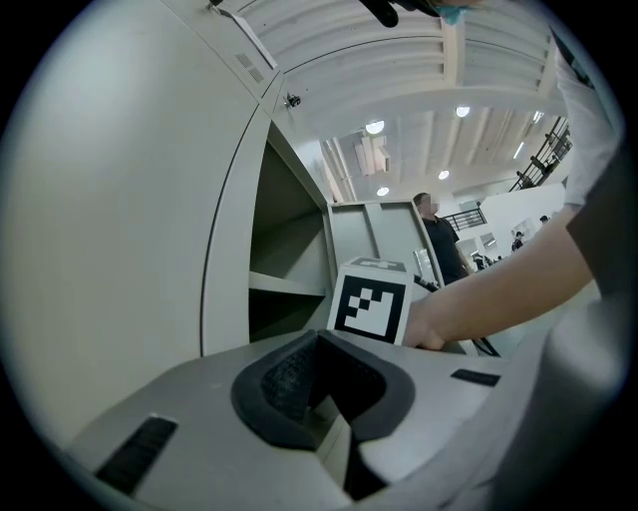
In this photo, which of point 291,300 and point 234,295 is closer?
point 234,295

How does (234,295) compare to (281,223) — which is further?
(281,223)

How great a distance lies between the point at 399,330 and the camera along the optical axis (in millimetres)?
101

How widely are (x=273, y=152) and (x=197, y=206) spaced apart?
0.698ft

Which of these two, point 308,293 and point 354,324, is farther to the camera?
point 308,293

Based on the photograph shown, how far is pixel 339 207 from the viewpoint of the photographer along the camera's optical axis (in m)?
0.388

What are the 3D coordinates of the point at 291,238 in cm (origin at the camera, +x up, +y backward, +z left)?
(4.8, -46.1, 8.3)

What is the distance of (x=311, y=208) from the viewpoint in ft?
1.358

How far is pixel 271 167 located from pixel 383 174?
5205 millimetres

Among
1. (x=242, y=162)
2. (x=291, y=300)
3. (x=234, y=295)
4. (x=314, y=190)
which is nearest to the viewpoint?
(x=234, y=295)

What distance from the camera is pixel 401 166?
12.984 feet

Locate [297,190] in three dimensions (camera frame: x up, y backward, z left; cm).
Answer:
(14.5, -32.8, 4.7)

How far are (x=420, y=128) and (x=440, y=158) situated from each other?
1.335 m

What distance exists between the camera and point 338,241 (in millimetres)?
368

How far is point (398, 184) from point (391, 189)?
1.021 ft

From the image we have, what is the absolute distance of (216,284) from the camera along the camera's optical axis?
7.1cm

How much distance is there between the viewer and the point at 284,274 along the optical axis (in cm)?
43.8

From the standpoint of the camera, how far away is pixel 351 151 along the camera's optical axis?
3648 mm

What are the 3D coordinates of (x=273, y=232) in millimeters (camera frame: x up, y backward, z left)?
(73, -499, 152)

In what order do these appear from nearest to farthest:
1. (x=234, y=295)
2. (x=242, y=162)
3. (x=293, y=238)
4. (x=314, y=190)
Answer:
(x=234, y=295) < (x=242, y=162) < (x=314, y=190) < (x=293, y=238)

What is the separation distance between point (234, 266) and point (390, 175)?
217.03 inches

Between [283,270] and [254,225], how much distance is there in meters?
0.181

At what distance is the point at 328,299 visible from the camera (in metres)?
0.363
